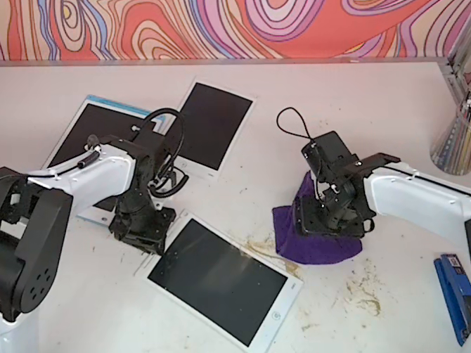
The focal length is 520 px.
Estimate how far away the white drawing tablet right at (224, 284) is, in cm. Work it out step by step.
True size ≈ 15.4 cm
Edge pixels: (198, 320), (249, 247)
Size in the image = √((249 − 198)² + (320 − 247)²) = 89 px
Distance from the camera = focal length × true size ÷ size in the image = 520 × 15.4 ÷ 89 = 90.0 cm
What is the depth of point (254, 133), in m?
1.107
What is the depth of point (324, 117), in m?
1.127
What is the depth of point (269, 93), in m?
1.169
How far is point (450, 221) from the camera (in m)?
0.552
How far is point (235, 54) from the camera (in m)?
1.257
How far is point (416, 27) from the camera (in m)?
1.202
